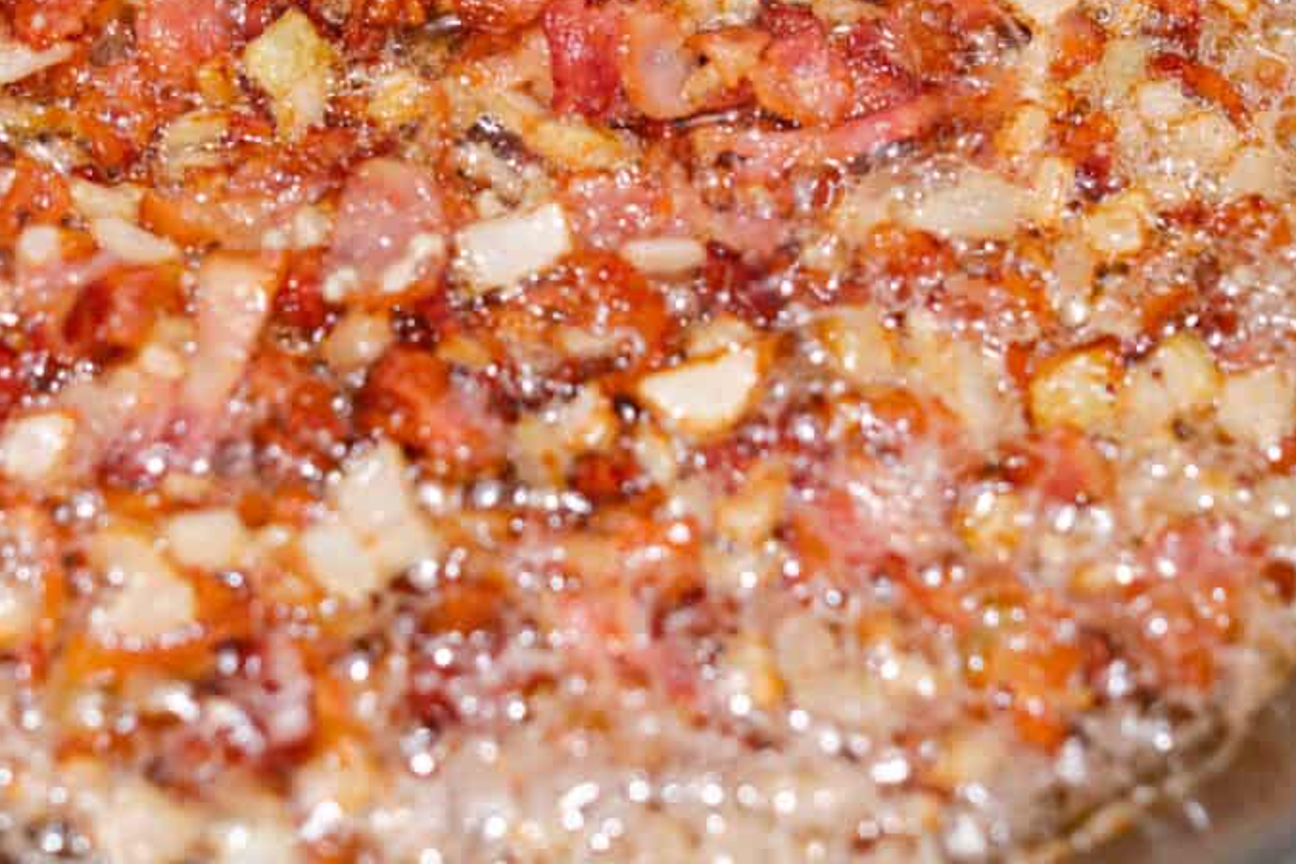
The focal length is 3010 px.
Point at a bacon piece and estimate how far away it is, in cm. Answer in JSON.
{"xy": [828, 139], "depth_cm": 35.8}
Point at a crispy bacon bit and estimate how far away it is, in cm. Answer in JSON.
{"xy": [431, 413], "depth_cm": 33.9}
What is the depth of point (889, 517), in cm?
33.8
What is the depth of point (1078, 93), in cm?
36.6
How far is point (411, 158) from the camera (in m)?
0.358
